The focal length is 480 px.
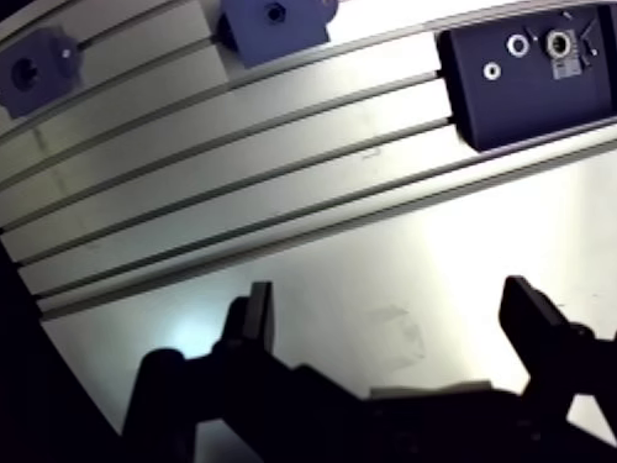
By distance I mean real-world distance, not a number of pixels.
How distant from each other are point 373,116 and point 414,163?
0.216 ft

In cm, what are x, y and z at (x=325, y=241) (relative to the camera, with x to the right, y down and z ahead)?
(1.8, 1.0, 50.2)

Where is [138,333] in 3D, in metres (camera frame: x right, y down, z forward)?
(-0.209, 0.126, 0.549)

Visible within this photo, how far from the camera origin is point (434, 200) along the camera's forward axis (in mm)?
491

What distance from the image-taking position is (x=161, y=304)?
1.747 ft

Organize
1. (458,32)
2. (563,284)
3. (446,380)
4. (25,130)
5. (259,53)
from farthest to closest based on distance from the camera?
1. (446,380)
2. (563,284)
3. (25,130)
4. (458,32)
5. (259,53)

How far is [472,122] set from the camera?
433mm

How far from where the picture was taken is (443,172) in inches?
19.25

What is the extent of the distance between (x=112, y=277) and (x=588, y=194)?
571 mm

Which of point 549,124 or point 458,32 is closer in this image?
point 458,32

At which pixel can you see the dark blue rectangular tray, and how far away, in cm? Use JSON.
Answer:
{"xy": [527, 111], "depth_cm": 45.2}

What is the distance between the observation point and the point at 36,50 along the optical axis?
39.6cm

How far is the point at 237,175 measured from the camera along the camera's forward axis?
485 millimetres

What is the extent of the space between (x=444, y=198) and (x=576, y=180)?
164 mm

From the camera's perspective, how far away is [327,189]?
0.492m

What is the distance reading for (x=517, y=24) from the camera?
41.5cm

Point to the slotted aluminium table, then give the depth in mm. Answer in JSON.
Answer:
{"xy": [279, 184], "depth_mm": 489}

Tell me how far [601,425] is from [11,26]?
1.020 metres

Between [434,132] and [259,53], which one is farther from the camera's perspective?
[434,132]

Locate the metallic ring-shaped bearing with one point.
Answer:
[558,45]
